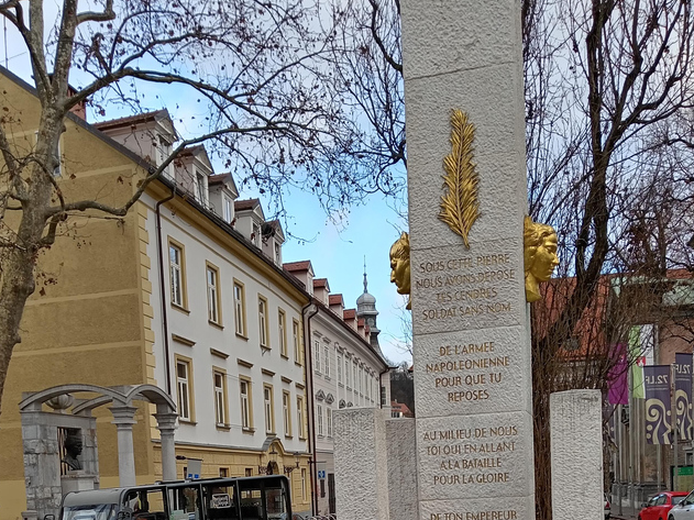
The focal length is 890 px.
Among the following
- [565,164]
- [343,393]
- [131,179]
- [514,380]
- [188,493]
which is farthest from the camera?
[343,393]

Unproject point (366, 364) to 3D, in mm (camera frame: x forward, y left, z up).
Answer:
(56522, -1255, -6638)

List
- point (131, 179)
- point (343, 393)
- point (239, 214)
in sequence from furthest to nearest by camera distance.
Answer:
1. point (343, 393)
2. point (239, 214)
3. point (131, 179)

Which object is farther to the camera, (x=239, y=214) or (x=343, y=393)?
(x=343, y=393)

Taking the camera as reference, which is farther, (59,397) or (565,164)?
(59,397)

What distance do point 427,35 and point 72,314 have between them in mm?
17962

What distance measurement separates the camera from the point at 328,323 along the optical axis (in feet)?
142

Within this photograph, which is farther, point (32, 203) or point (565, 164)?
point (32, 203)

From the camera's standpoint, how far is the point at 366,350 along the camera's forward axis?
54.3 m

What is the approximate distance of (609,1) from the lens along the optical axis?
38.7 feet

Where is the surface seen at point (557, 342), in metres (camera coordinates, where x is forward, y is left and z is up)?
(11.08, -2.60, -1.02)

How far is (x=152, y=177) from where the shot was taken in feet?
58.1

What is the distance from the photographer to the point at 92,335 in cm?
2228

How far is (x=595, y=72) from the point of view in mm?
12315

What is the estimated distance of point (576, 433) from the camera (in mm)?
5927

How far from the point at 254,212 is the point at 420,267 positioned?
27526 millimetres

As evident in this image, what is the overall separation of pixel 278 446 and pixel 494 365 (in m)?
26.5

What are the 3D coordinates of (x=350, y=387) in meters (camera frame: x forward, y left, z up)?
(48.81, -0.18, -7.00)

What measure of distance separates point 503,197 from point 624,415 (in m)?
54.0

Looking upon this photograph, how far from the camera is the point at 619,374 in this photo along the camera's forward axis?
13195 mm

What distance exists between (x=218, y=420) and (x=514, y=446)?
21.3 meters

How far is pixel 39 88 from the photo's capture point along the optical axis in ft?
55.7

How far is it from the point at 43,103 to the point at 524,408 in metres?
13.5
